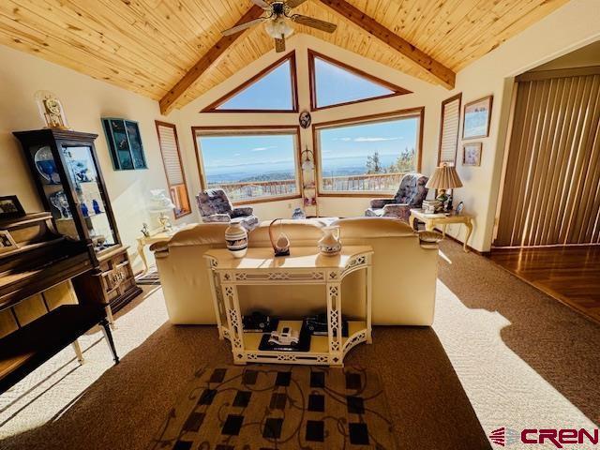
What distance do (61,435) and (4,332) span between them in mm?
931

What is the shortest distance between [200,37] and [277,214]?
3.56m

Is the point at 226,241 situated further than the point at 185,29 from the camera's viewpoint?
No

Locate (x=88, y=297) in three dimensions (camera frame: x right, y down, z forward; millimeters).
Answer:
(-1828, 628, 2154)

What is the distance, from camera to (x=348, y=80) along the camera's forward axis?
507 cm

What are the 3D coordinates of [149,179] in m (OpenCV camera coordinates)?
(-2.34, -0.71, 3.87)

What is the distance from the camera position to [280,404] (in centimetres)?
150

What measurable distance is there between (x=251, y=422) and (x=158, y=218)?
3209 mm

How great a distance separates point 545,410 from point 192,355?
7.46ft

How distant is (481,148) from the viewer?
3314 mm

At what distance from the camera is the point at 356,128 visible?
535 centimetres

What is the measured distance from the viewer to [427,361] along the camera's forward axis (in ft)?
5.75

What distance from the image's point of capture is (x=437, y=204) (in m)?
3.57

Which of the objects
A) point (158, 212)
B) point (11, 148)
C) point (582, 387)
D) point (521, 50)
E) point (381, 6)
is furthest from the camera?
point (158, 212)

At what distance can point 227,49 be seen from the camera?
3.60 m

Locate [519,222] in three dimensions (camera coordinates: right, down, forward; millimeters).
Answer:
(3026, -32, 3430)

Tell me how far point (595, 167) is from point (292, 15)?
4117 mm

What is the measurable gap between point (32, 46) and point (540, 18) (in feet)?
15.3

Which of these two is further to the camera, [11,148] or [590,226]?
[590,226]

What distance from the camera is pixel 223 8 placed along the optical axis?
3086 millimetres

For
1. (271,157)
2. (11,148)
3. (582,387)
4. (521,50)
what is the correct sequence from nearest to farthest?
1. (582,387)
2. (11,148)
3. (521,50)
4. (271,157)

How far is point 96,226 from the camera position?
266 centimetres

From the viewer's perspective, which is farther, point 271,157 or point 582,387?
point 271,157
